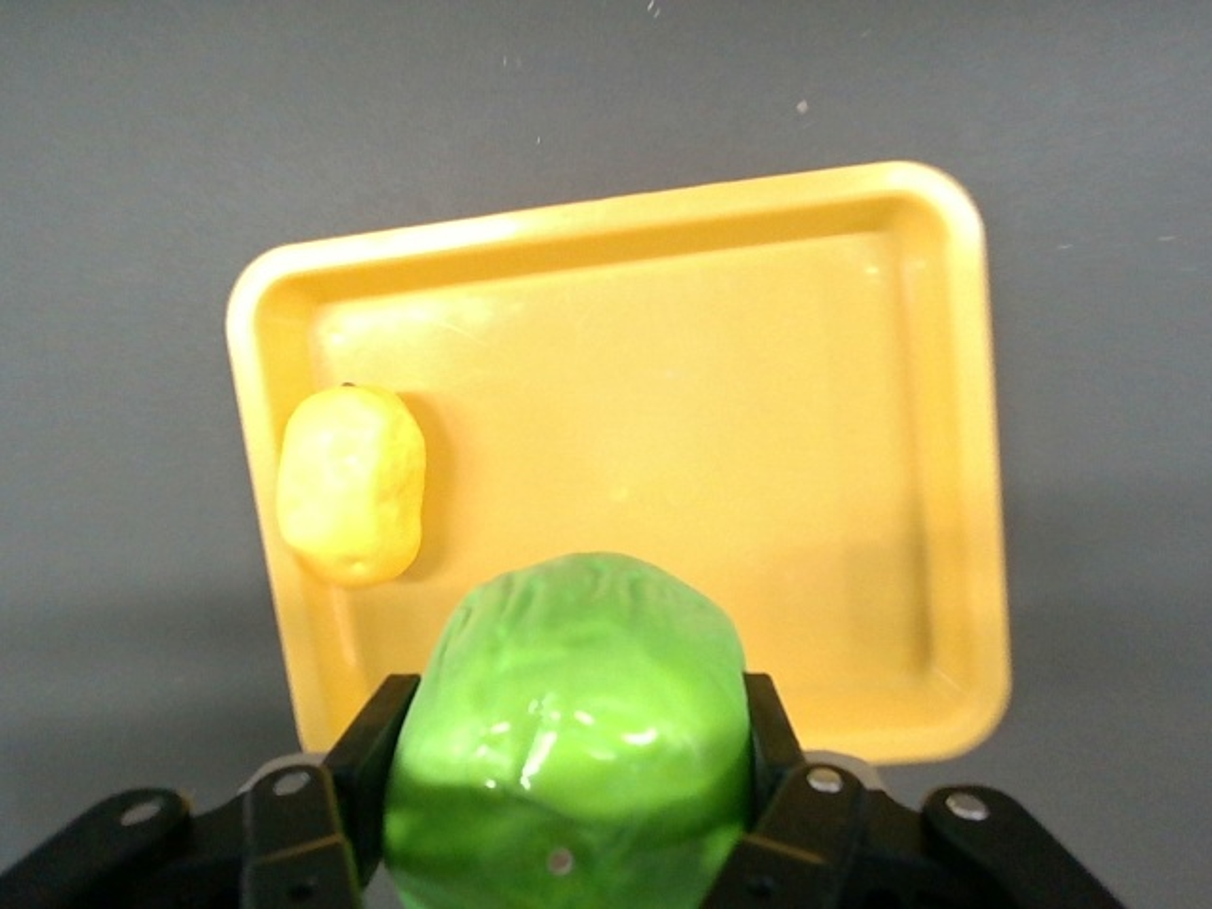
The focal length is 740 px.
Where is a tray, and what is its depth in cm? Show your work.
Pixel: (726, 383)
Edges: (259, 507), (995, 455)
Span in pixels = sqrt((995 - 259)**2 + (507 - 455)**2) = 738 px
True span ~ 32.1 cm
Distance from the camera = focal length * true span / span in pixels = 740 * 32.1 / 738 = 32.2 cm
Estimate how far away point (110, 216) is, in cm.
34.9
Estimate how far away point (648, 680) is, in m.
0.12
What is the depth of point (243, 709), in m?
0.38
